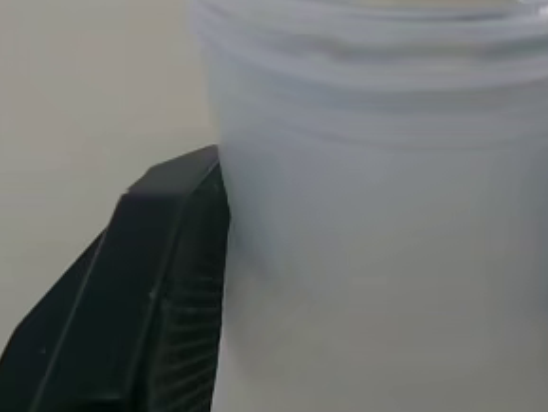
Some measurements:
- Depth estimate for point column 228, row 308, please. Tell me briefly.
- 3.7 inches.
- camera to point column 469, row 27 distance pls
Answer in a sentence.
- The camera is 2.3 inches from point column 469, row 27.
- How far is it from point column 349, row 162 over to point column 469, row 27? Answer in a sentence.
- They're about 0.7 inches apart.
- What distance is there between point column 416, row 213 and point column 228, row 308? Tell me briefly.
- Somewhere around 1.3 inches.
